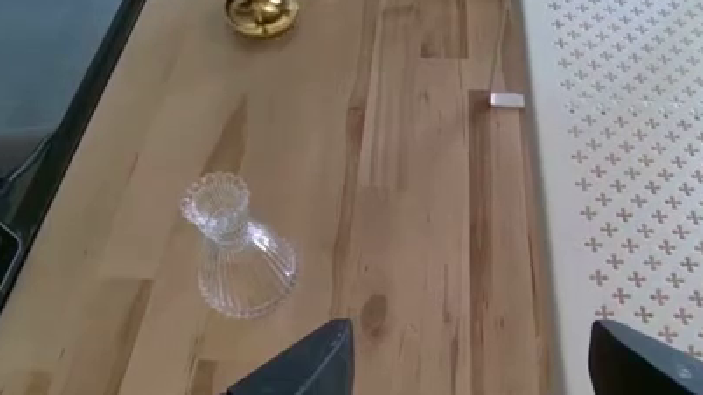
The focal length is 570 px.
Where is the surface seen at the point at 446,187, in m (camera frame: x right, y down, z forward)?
(0.076, -0.007, 0.443)

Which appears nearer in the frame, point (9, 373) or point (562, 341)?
point (562, 341)

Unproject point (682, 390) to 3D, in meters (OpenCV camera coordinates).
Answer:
(0.043, 0.025, 0.067)

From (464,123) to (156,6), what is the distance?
1.085 feet

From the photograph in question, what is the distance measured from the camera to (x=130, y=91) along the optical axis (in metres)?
0.53

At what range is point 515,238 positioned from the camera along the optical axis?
0.41 meters

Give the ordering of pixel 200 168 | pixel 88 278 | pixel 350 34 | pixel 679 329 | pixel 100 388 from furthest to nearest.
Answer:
pixel 350 34
pixel 200 168
pixel 88 278
pixel 100 388
pixel 679 329

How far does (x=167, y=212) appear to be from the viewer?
44.9 cm

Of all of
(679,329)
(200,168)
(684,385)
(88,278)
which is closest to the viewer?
(684,385)

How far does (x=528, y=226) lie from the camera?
416mm

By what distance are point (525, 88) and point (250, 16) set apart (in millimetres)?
338

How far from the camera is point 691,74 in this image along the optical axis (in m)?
0.28

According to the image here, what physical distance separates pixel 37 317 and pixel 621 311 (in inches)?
14.67

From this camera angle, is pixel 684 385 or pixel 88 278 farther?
pixel 88 278

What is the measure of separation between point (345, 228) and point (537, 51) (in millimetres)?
193

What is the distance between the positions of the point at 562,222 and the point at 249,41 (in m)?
0.40

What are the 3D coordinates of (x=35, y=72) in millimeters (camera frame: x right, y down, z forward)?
(-899, -355, 1791)

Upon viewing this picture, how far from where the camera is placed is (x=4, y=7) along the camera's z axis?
1.99 metres

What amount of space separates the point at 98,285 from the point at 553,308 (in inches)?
12.74

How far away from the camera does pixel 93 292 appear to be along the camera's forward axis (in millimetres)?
412

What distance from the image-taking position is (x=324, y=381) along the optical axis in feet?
0.27

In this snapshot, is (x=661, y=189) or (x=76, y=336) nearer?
(x=661, y=189)

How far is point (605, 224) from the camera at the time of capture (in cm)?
23.5
